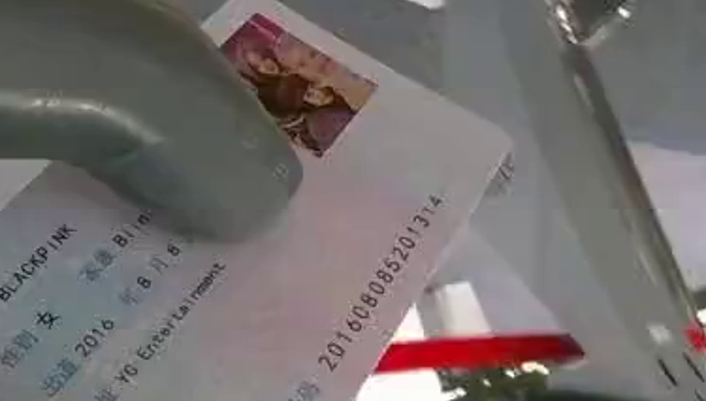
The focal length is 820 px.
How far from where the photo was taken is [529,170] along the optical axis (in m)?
1.410

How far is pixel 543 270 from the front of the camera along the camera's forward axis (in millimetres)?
1372

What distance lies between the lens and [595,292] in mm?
1316

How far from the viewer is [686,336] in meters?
1.383

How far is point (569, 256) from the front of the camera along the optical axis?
1347 mm

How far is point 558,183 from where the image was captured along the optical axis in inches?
54.27
